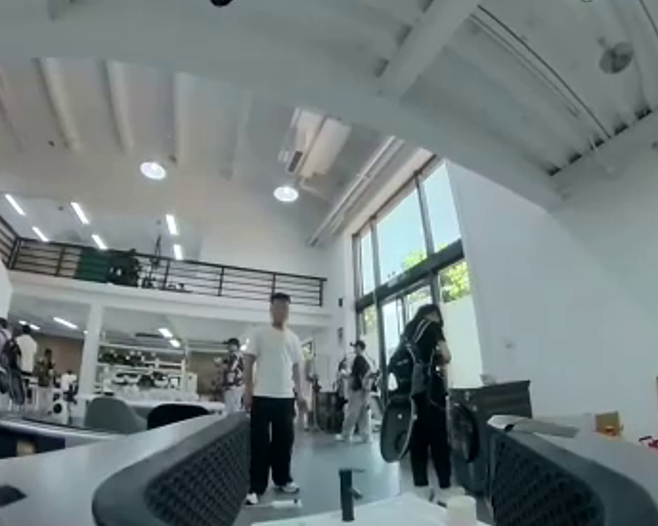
Camera-to-surface at (161, 125) range?
(A) 29.0 ft
(B) 17.9 ft
B

I want to know how far the surface at (484, 366) is from the camera.
(A) 4.3 ft
(B) 8.9 ft
B

How far is the cup at (463, 511) from where the picture was taken?
(A) 1.9 ft
(B) 1.0 ft
A

How far from the camera would you say the surface at (175, 207) is?
(A) 32.5 ft
(B) 20.9 ft
(C) 50.5 ft
(D) 78.3 ft
B

